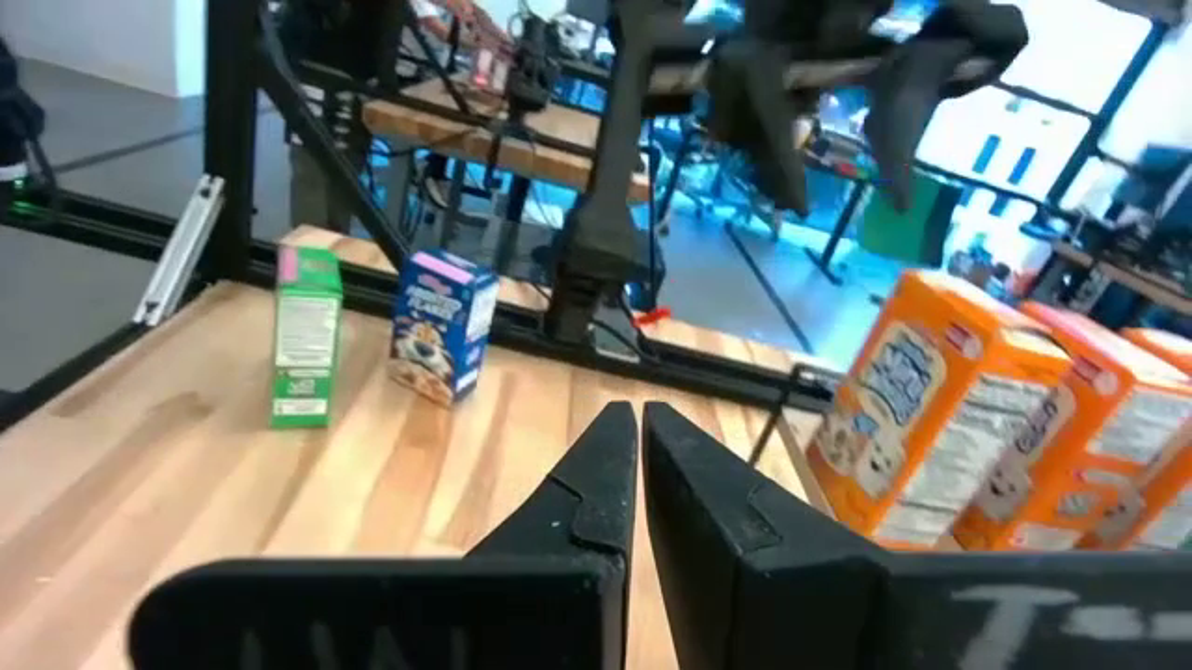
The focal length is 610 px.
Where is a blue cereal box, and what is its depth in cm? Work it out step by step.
Location: (444, 306)
Edges: (423, 394), (456, 256)
Apparent span = √((456 - 423)² + (394 - 256)²) = 142 px
Physical span ≈ 12.9 cm
Depth = focal length × physical span / apparent span = 610 × 12.9 / 142 = 55.4 cm
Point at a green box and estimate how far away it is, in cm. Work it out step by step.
Location: (304, 328)
Edges: (303, 426), (311, 248)
Apparent span = √((311 - 303)² + (426 - 248)²) = 178 px
Physical span ≈ 13.6 cm
Depth = focal length × physical span / apparent span = 610 × 13.6 / 178 = 46.6 cm
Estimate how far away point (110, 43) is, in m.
3.46
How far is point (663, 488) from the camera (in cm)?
8.6
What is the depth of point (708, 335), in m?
0.85
